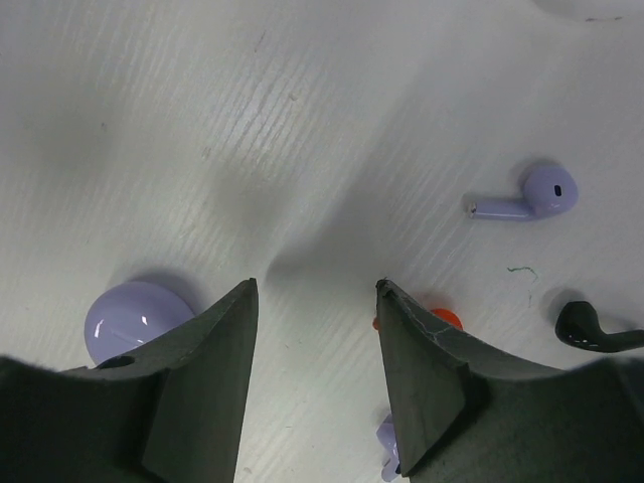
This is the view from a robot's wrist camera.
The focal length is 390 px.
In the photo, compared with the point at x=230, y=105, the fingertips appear lower.
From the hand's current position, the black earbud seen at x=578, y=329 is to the right.
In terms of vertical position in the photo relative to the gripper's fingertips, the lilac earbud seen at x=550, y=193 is further up.
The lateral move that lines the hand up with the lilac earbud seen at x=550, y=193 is 7 centimetres right.
